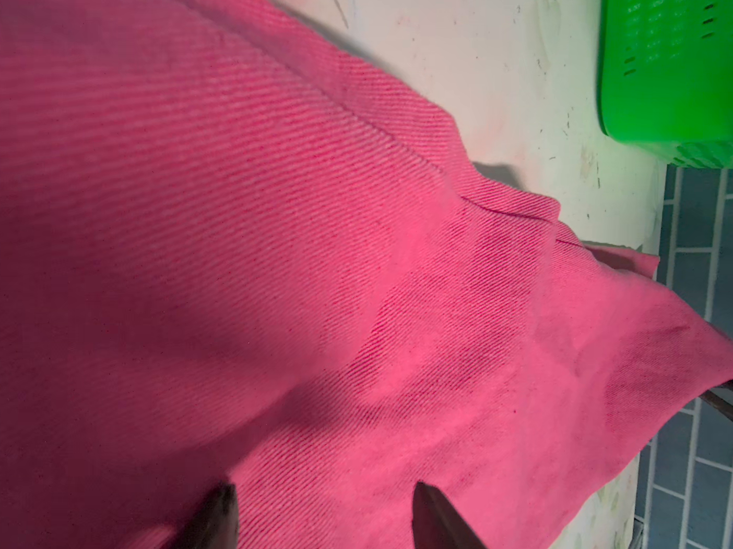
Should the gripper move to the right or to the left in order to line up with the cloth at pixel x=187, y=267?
left
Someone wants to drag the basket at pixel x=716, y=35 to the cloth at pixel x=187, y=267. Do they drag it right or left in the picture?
left
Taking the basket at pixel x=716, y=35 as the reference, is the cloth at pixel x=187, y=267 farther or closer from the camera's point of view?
closer
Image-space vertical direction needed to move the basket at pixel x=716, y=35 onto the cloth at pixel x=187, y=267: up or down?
down
